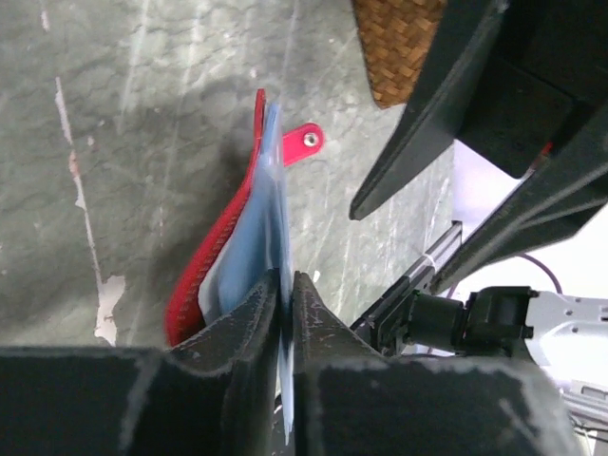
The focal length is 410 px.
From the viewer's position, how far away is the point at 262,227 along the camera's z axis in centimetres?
15.1

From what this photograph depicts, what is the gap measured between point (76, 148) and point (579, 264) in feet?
2.370

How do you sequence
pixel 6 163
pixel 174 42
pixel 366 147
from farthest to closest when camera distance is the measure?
pixel 366 147 > pixel 174 42 > pixel 6 163

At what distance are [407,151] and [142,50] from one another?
0.125m

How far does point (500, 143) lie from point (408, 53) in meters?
0.176

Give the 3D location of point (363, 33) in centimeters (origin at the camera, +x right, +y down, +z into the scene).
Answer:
(5.0, -16.2, 34.2)

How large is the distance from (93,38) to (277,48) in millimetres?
124

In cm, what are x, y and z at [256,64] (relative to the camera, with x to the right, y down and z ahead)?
(-2.8, -9.8, 24.6)

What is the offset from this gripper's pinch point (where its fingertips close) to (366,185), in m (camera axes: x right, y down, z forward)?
(0.032, -0.036, 0.024)

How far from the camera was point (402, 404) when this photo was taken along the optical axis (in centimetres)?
3.2

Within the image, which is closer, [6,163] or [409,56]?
[6,163]

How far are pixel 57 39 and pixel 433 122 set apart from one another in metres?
0.149

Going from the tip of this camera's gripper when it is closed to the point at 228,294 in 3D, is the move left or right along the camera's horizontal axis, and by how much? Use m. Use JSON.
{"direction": "left", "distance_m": 0.022}

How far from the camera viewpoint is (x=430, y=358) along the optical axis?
34 mm

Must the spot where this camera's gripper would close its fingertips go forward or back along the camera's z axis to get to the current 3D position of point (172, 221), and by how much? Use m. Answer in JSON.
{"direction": "forward", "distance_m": 0.057}

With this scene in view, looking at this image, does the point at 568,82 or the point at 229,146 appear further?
the point at 229,146

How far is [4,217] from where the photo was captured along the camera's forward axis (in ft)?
0.473

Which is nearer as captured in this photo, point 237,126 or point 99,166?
point 99,166

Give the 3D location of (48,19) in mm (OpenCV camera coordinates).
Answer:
(-94, -77, 150)

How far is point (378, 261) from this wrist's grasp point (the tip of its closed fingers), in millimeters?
298

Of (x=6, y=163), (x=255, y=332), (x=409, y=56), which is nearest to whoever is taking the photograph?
(x=255, y=332)

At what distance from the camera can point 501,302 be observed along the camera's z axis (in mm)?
437

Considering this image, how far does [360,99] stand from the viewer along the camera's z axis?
36.2 cm

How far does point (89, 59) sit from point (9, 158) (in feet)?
0.167

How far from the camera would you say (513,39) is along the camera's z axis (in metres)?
0.164

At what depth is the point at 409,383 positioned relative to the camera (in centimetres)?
3.2

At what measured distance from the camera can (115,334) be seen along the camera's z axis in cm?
18.6
